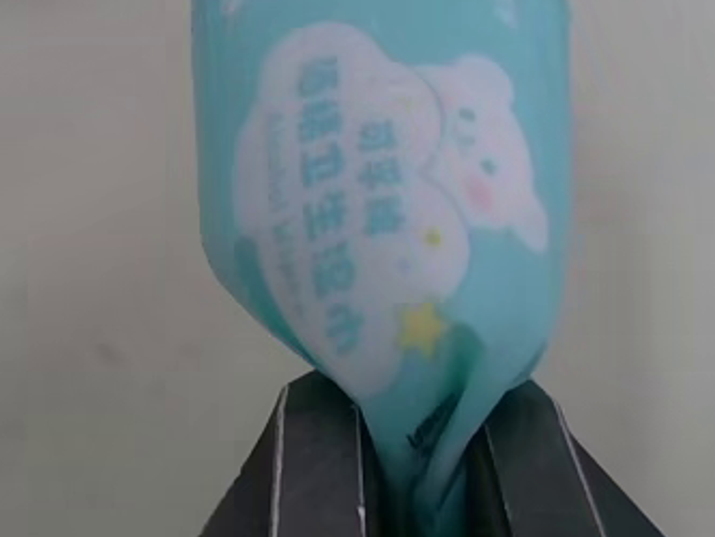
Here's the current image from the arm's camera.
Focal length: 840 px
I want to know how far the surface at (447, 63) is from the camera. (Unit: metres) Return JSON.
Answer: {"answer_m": 0.084}
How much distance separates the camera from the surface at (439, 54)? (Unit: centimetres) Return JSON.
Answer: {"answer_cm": 8.5}
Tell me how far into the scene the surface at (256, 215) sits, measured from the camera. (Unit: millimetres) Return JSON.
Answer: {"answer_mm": 79}
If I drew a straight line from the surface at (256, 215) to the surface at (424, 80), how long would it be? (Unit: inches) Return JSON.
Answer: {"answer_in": 0.8}
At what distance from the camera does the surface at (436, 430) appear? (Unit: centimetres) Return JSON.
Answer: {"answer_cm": 7.2}
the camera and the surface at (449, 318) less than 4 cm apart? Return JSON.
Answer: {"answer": false}
